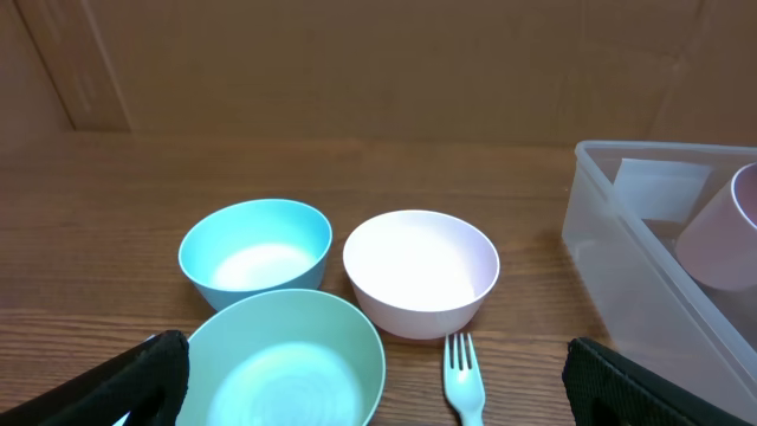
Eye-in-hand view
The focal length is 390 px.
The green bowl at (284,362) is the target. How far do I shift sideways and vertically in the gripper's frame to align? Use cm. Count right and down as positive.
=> (-6.5, 13.4)
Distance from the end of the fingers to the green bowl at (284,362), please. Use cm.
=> 19.1
